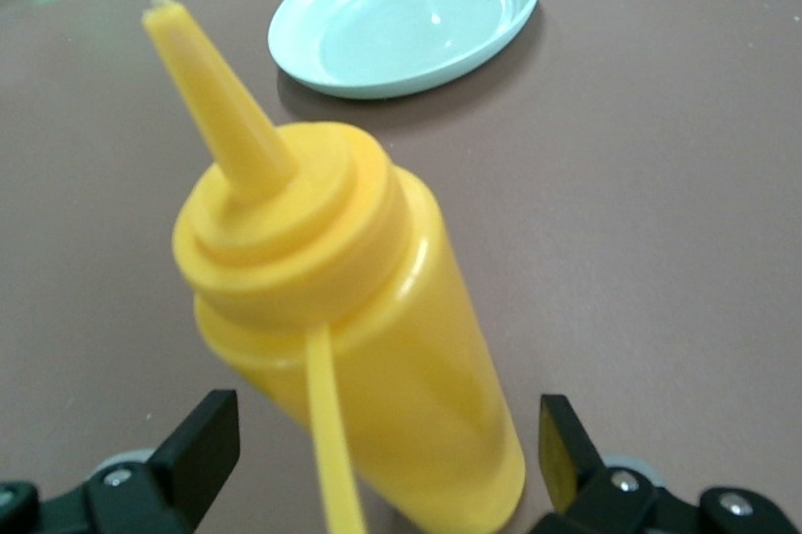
**Tell me the horizontal and vertical moves to align the end effector with the yellow squeeze bottle seen at (308, 236). Answer in cm.**
left 0.7 centimetres; up 6.7 centimetres

